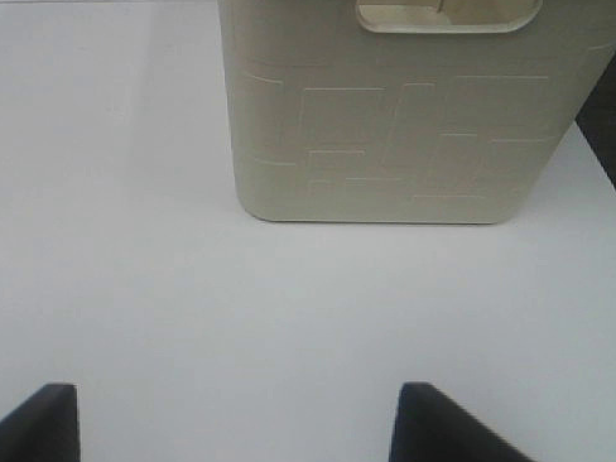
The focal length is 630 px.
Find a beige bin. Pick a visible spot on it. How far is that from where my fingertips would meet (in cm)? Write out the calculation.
Where the fingertips would meet: at (236, 430), depth ≈ 12.0 cm
Beige bin: at (412, 111), depth ≈ 37.6 cm
Ahead = object depth − fingertip depth = 37.6 − 12.0 = 25.6 cm
Right of the fingertips ≈ 10.5 cm
Down from the fingertips ≈ -12.3 cm
Distance = √(ahead² + right² + down²) = √(25.6² + 10.5² + (-12.3)²) = 30.3 cm
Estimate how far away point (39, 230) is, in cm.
46.7
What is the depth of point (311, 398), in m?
0.39
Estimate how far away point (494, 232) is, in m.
0.47
